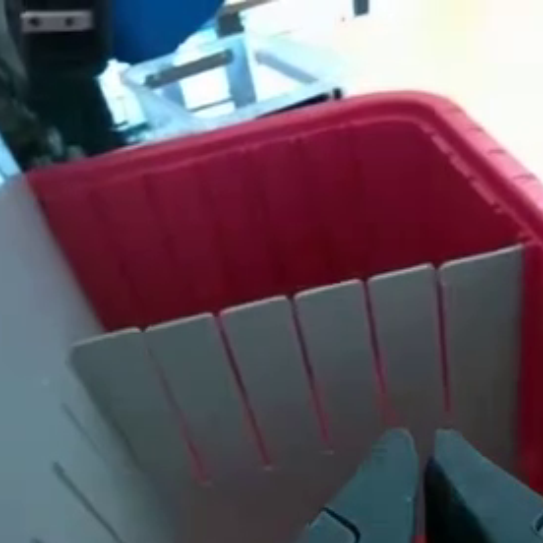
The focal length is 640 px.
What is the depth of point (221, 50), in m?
0.78
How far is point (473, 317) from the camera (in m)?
0.30
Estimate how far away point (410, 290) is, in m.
0.28
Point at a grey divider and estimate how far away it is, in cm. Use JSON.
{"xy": [479, 278], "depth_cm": 28.4}
